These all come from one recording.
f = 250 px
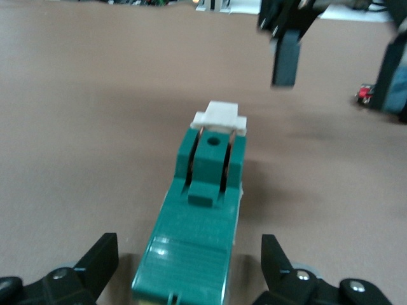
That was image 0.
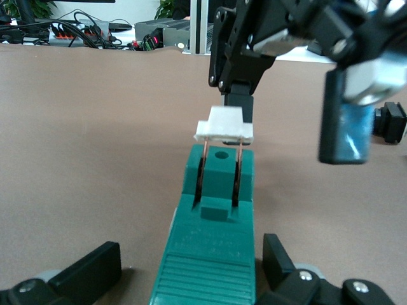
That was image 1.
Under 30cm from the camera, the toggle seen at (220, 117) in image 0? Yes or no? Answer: yes
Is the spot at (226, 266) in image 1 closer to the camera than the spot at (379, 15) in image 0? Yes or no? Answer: yes
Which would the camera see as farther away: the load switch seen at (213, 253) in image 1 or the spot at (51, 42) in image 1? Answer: the spot at (51, 42) in image 1
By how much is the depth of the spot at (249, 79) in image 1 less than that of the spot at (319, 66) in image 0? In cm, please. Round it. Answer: 17cm
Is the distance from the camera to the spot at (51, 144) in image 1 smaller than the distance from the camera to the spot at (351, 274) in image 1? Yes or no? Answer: no
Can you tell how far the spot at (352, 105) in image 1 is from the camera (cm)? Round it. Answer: 12cm
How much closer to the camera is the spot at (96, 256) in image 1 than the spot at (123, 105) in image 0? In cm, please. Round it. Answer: 15cm
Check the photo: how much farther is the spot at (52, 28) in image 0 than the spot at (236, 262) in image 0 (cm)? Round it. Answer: 31cm
